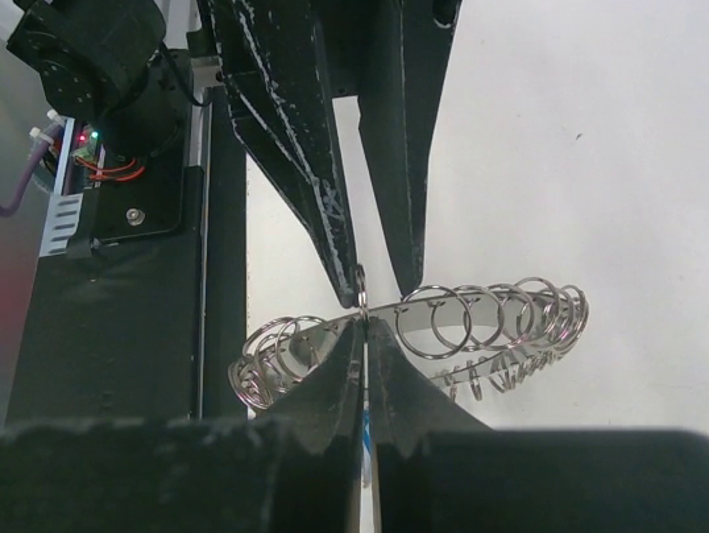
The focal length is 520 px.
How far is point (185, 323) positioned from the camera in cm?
36.9

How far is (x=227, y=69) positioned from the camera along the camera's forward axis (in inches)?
6.30

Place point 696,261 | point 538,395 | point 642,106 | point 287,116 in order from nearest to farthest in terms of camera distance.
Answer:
point 287,116 → point 538,395 → point 696,261 → point 642,106

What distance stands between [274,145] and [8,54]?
0.510 m

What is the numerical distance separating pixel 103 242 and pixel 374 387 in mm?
368

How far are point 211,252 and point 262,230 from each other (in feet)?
0.141

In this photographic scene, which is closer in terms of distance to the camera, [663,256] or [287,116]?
[287,116]

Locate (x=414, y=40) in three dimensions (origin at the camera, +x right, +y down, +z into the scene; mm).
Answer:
(15, -58, 132)

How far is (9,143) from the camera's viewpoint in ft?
1.547

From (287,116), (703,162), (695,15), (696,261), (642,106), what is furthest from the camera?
(695,15)

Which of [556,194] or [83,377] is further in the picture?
[556,194]

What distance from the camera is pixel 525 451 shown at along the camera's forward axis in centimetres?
3.2

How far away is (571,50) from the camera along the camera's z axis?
1.465ft

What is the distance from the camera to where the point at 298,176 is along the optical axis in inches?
6.63

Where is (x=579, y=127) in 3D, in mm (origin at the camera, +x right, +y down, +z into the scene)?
(182, -112, 409)

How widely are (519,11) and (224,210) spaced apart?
32.9 centimetres

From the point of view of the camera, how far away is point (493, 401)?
0.323 meters

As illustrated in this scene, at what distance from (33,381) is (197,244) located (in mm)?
146

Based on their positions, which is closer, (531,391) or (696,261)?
(531,391)

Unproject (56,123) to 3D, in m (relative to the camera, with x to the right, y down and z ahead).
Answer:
(-0.270, -0.129, 0.471)

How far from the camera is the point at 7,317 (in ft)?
1.270

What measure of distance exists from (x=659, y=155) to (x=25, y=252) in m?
0.503

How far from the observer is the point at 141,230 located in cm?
40.1
